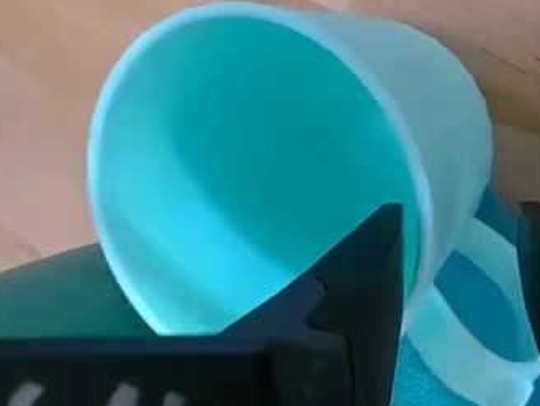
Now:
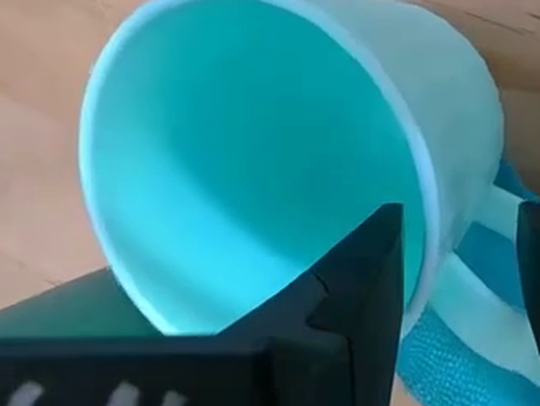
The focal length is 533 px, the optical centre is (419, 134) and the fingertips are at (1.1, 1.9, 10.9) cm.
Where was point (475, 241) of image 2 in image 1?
[452, 270]
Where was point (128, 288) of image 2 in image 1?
[122, 283]
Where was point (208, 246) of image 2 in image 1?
[207, 244]
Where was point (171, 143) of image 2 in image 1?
[177, 144]
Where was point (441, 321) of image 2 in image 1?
[411, 345]
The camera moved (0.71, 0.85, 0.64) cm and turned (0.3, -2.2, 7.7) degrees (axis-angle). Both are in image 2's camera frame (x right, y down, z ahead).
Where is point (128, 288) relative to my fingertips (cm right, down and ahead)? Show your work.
Match in image 1: (122, 283)
Lens distortion: small
With the camera's turn undone = (122, 283) rotated by (-0.3, 2.2, -7.7) degrees = (170, 320)
Disparity in x = 170 - 128 = 42 px
Pixels from centre = 170 - 419 = -249 px
Depth = (focal length * move right - pixels from centre * move ahead) / disparity = (533 * 0.71 - (-249) * 0.64) / 42 = (378.43 - (-159.36)) / 42 = 537.79 / 42 = 12.8 cm
Right of the camera: about -7.1 cm
Down from the camera: about 3.8 cm
Offset = (right, down, depth) - fingertips = (-7.1, 3.8, 12.8) - (1.1, 1.9, 10.9) = (-8.2, 1.9, 1.9) cm
Would the fingertips close on that exact spot? no
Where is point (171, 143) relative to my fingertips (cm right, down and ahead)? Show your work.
Match in image 1: (177, 144)
Lens distortion: small
With the camera's turn undone = (177, 144) rotated by (-0.3, 2.2, -7.7) degrees = (205, 177)
Disparity in x = 205 - 171 = 34 px
Pixels from centre = 205 - 419 = -214 px
Depth = (focal length * move right - pixels from centre * move ahead) / disparity = (533 * 0.71 - (-214) * 0.64) / 34 = (378.43 - (-136.96)) / 34 = 515.39 / 34 = 15.2 cm
Right of the camera = (x - centre x) * depth / focal length = (171 - 419) * 15.2 / 533 = -7.1 cm
Down from the camera = (y - centre y) * depth / focal length = (143 - 134) * 15.2 / 533 = 0.3 cm
Offset = (right, down, depth) - fingertips = (-7.1, 0.3, 15.2) - (1.1, 1.9, 10.9) = (-8.2, -1.6, 4.3) cm
Would the fingertips close on that exact spot? no
